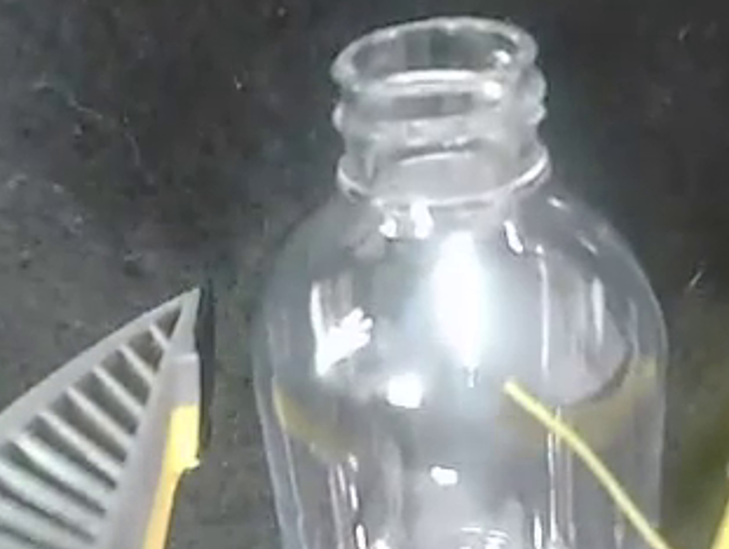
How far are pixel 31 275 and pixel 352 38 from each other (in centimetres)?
5.0

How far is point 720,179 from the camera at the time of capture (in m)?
0.125

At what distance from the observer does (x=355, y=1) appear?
0.114 meters

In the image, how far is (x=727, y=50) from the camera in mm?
117

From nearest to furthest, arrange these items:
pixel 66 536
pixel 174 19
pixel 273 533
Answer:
pixel 66 536, pixel 174 19, pixel 273 533

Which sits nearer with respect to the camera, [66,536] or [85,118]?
[66,536]

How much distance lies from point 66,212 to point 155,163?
0.043 feet

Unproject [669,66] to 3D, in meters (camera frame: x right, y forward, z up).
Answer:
(0.034, 0.118, 0.023)

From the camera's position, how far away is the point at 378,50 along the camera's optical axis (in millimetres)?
115

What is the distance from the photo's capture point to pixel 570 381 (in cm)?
11.7

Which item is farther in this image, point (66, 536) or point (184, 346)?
point (184, 346)

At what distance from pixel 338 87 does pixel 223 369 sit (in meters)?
0.041

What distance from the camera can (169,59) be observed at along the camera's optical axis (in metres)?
0.117

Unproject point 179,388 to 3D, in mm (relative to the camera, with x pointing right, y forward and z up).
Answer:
(-20, 114, -12)

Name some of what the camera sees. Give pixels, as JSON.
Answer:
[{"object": "uncapped clear bottle", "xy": [455, 404]}]

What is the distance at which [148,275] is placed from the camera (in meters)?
0.131

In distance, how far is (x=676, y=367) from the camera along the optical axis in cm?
13.8

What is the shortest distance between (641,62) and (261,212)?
47mm
